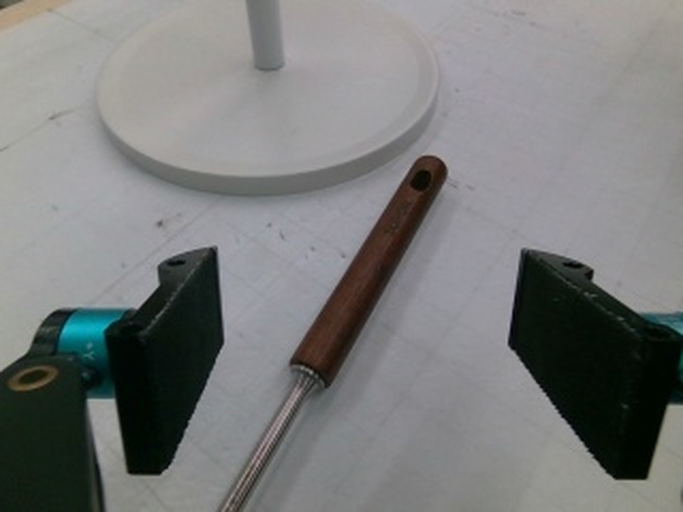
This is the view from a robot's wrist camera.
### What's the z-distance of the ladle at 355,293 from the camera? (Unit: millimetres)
183 mm

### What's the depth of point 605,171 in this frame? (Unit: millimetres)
252 mm

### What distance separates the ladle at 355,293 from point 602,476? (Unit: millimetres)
105 mm

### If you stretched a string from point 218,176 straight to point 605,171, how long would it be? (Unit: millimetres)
203 mm

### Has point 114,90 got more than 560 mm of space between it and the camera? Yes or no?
no

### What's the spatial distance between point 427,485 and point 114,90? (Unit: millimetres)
265 mm

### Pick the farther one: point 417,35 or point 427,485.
point 417,35

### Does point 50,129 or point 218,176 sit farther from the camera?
point 50,129

